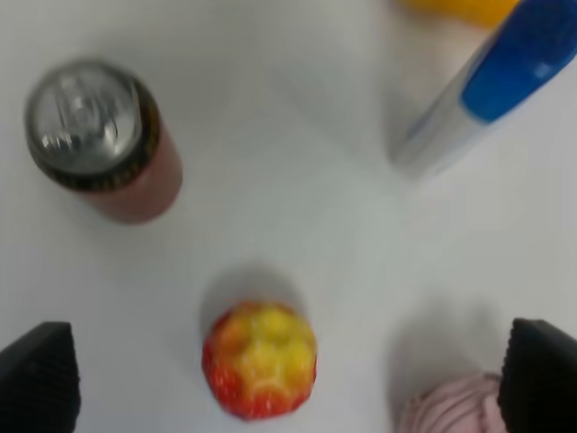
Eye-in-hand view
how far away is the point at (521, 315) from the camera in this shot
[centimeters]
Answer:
35.5 cm
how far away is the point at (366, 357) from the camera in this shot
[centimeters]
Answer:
34.6 cm
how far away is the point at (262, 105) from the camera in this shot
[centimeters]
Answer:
37.0 cm
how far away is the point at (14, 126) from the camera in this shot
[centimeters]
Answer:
36.1 cm
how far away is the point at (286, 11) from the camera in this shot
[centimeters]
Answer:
38.2 cm
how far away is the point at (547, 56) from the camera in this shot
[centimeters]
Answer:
20.4 cm
